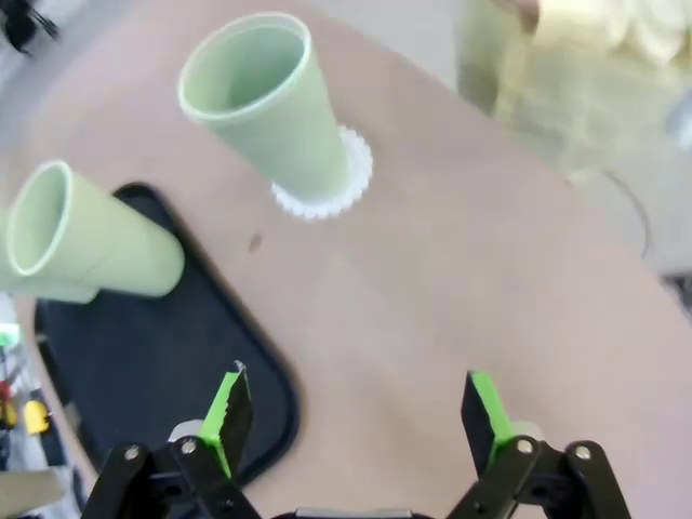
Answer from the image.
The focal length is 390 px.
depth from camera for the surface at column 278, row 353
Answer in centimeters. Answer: 32.3 cm
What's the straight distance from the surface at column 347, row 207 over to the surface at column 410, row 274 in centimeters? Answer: 8.1 cm
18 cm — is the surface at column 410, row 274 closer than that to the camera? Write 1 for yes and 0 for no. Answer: 0
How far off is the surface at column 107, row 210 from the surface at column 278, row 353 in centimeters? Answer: 18.0 cm
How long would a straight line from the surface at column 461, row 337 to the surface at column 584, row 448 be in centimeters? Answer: 20.8 cm
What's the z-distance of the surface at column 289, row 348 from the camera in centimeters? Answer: 32.1 cm
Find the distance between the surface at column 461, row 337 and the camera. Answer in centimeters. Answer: 29.3 cm
